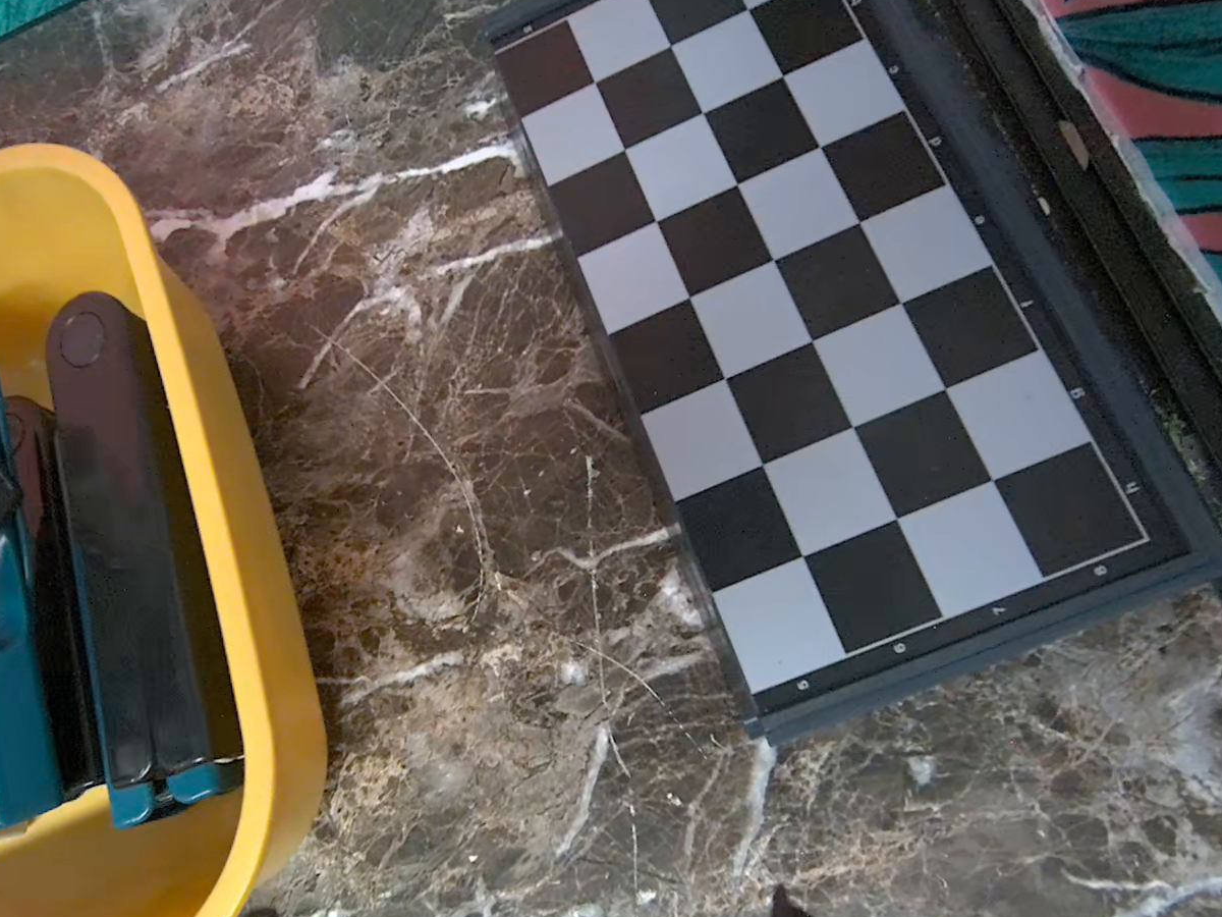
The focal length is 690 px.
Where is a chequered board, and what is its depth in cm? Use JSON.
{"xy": [890, 474], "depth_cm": 19.7}
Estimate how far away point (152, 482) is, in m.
0.204
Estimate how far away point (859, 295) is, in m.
0.208
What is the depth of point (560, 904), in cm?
22.6
